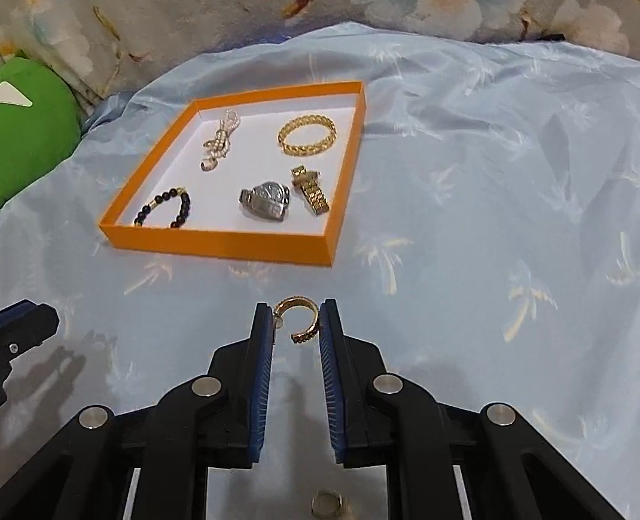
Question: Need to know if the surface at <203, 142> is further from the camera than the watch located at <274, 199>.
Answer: yes

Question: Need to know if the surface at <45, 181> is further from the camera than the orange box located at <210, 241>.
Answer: yes

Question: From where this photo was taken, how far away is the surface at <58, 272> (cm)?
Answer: 28.7 centimeters

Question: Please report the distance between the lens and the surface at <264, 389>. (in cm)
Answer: 8.5 centimeters

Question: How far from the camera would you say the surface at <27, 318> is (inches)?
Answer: 5.9 inches

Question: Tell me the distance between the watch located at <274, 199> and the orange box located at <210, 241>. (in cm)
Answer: 6.0 centimeters

